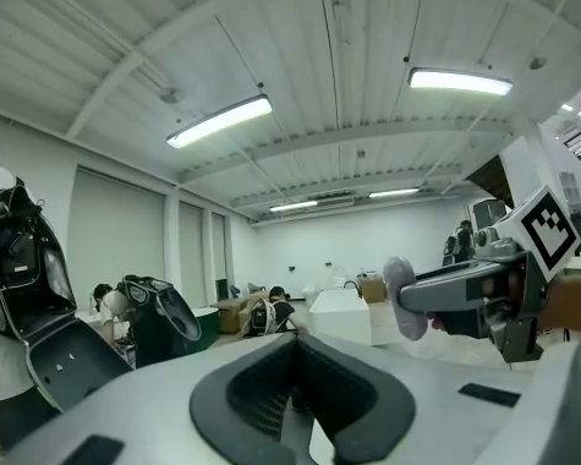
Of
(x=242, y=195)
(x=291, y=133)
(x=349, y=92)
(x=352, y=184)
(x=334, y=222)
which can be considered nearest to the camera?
(x=349, y=92)

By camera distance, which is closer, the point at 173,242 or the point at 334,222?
the point at 173,242

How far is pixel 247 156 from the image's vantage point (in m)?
2.475

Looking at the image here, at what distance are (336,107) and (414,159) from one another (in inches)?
86.91

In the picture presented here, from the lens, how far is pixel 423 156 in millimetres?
2966

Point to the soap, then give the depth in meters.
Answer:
(399, 275), 0.167 meters

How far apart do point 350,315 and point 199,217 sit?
3.516 meters

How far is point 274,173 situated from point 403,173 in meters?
2.766

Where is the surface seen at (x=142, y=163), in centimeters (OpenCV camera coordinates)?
(-218.0, -105.0, 223.5)

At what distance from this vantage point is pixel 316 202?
175.73 inches

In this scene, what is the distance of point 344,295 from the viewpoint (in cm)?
297.5

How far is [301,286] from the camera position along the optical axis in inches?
195.77

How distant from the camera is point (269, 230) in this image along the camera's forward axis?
5317 millimetres

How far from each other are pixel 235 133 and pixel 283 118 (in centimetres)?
66.7

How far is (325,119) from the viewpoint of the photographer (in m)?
2.144

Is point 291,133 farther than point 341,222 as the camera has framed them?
No

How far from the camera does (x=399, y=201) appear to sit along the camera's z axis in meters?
4.344

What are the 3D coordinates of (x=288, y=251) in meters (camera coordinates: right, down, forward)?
(-0.071, 0.533, 5.150)
